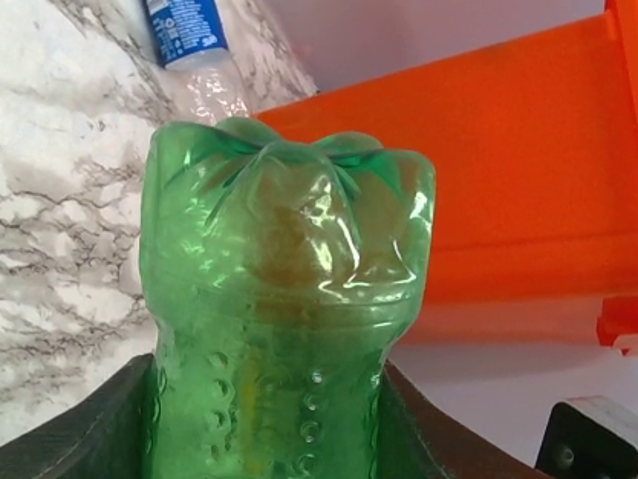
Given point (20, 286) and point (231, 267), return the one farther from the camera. point (20, 286)
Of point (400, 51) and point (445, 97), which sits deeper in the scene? point (400, 51)
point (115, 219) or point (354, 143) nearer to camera point (354, 143)
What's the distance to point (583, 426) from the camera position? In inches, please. 9.1
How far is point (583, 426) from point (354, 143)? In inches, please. 6.5
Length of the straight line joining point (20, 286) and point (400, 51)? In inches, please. 26.7
